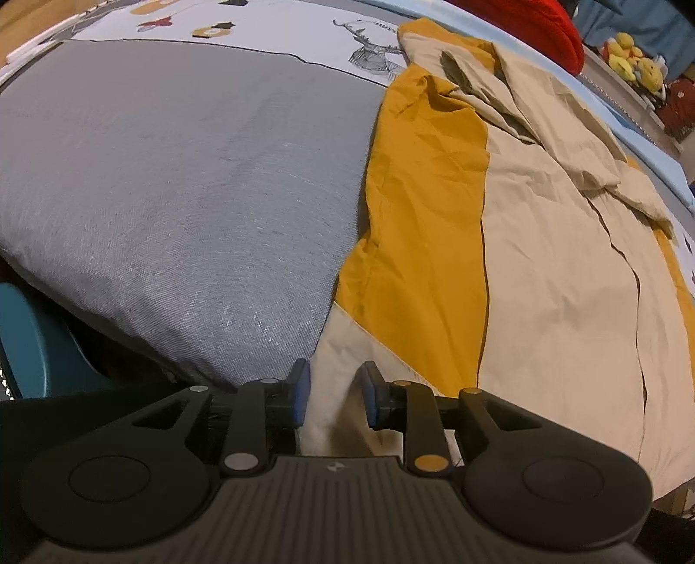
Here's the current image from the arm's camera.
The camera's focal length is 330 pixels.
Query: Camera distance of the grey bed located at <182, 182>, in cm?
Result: about 20.9 centimeters
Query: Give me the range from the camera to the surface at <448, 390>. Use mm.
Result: about 170 millimeters
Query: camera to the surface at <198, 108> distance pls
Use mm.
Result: about 249 millimeters
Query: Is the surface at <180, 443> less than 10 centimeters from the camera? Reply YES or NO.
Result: YES
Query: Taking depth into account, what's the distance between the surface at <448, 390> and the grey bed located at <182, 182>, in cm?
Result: about 22.8 centimeters
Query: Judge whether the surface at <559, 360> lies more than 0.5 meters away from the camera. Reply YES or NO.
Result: NO
